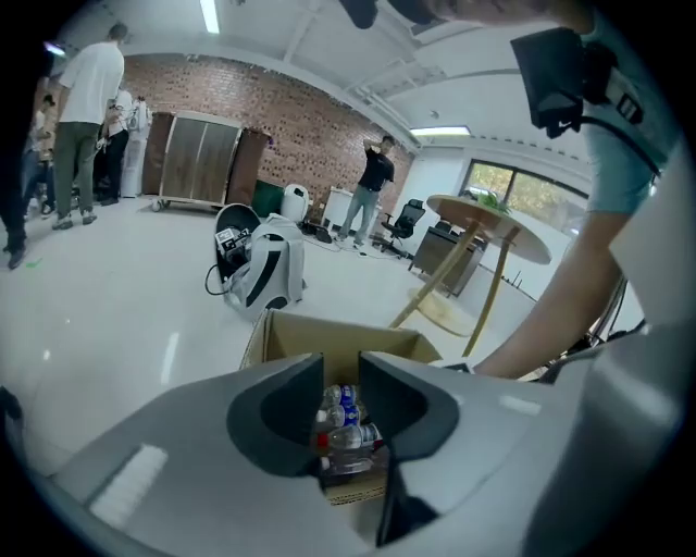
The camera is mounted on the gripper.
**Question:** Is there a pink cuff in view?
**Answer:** No

**Question:** Of the two, the surface at (436,300) and the round wooden table, which one is farther back? Reply in plain English. Answer "can't see it" if you can't see it.
**Answer:** The surface at (436,300) is more distant.

**Question:** Tell me the distance from the viewpoint to the surface at (415,344). Roughly is fine. Reply in plain English.
**Answer:** 44cm or so.

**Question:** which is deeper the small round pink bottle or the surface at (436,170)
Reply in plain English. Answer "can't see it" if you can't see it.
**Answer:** can't see it

